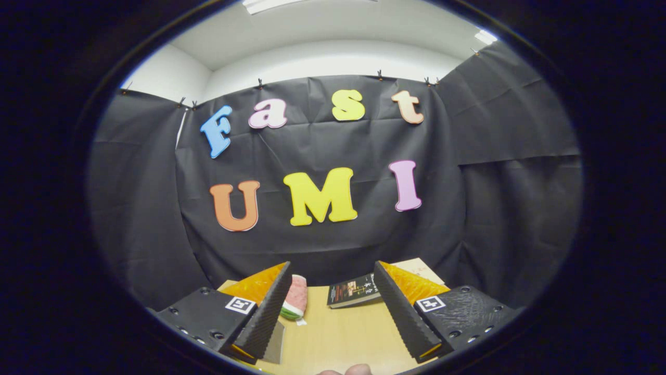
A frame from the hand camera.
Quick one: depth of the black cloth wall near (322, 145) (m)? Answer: Around 0.849 metres
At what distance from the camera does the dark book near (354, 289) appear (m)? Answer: Around 0.585 metres
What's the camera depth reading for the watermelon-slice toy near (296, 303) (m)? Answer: Around 0.463 metres
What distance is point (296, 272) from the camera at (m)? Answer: Around 0.806 metres
